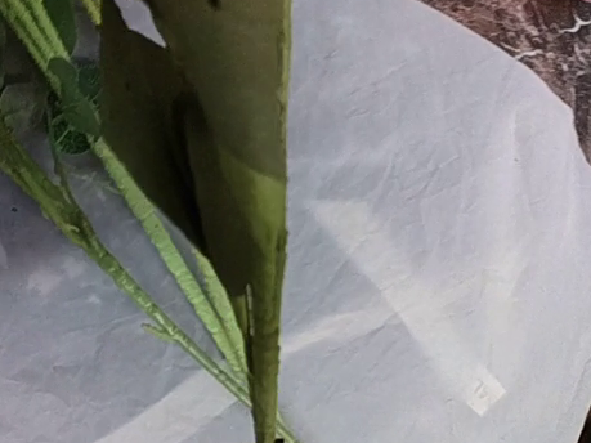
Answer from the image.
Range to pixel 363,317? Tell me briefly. It's about 22.0 cm away.
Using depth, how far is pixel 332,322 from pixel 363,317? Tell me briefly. approx 1.8 cm
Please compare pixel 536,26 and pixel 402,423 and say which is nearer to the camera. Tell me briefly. Going with pixel 402,423.
